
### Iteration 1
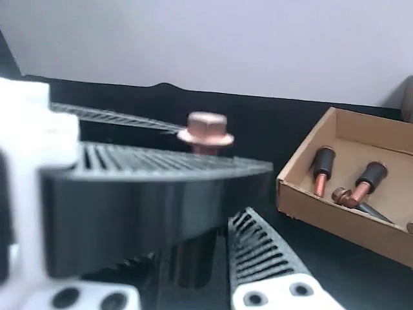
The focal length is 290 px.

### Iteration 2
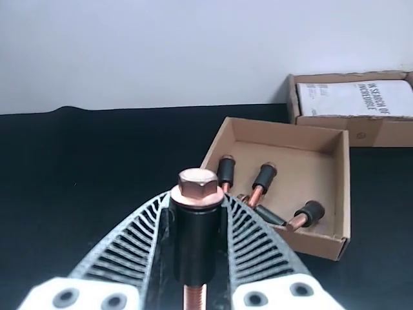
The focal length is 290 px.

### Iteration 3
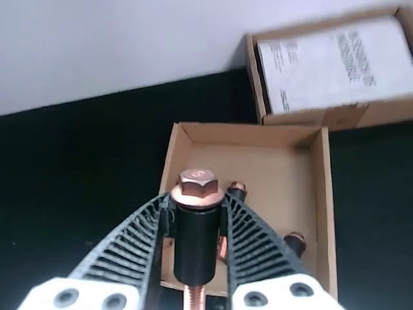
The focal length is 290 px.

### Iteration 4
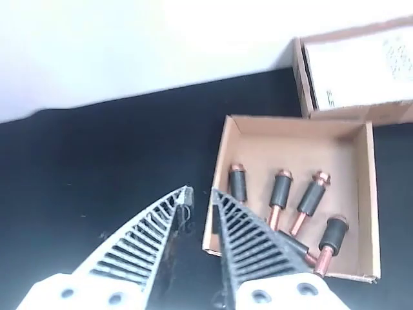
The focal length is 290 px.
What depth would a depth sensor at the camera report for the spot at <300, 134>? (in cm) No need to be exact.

35 cm

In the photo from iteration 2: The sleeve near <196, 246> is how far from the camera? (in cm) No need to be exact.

12 cm

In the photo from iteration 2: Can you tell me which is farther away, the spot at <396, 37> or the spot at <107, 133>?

The spot at <107, 133>

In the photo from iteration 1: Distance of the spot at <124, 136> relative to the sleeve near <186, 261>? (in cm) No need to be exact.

6 cm

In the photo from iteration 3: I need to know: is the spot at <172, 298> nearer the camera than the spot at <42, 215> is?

Yes

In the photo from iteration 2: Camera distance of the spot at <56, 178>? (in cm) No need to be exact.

41 cm

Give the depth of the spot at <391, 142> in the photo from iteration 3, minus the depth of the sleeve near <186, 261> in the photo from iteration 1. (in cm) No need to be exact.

18 cm

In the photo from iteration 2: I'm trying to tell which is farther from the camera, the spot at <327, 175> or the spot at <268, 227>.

The spot at <327, 175>

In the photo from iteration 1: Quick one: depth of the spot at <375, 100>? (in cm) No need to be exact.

43 cm

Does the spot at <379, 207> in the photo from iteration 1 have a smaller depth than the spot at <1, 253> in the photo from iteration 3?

Yes

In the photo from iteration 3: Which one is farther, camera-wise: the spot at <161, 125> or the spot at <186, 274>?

The spot at <161, 125>

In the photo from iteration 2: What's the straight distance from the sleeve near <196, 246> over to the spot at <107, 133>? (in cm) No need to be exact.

39 cm

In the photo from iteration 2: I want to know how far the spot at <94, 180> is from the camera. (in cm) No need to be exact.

39 cm

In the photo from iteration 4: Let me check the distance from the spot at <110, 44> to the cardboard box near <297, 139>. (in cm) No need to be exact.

26 cm

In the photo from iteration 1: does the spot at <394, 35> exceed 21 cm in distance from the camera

Yes

